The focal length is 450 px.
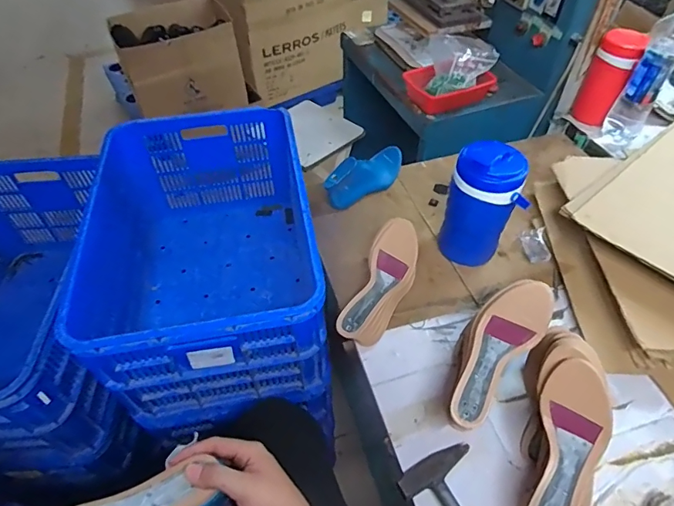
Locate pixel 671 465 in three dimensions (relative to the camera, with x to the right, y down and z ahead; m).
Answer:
(0.503, 0.320, 0.676)

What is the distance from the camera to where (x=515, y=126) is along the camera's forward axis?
1281mm

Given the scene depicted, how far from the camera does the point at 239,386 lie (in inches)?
35.03

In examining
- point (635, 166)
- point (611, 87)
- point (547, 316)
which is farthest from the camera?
point (611, 87)

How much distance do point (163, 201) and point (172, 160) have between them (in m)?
0.128

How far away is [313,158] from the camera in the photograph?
150.3 cm

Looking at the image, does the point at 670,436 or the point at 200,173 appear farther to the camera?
the point at 200,173

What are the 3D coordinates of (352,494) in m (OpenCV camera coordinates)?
(0.051, 0.777, 1.442)

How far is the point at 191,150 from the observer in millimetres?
1175

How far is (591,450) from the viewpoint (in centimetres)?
56.5

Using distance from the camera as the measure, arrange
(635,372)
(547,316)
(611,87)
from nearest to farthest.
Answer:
(547,316)
(635,372)
(611,87)

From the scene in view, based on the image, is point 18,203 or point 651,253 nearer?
point 651,253

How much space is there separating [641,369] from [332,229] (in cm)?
63.3

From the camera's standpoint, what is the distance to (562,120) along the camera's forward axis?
1288 millimetres

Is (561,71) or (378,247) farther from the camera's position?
(561,71)

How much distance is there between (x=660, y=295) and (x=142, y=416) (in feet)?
3.334

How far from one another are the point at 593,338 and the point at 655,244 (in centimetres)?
20.4

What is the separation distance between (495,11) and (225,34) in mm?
1103

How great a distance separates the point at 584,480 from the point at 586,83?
1041mm

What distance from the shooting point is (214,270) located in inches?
46.79

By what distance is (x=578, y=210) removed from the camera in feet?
2.806

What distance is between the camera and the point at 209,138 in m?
1.152

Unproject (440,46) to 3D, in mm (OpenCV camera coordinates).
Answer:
(273, -543, 1182)
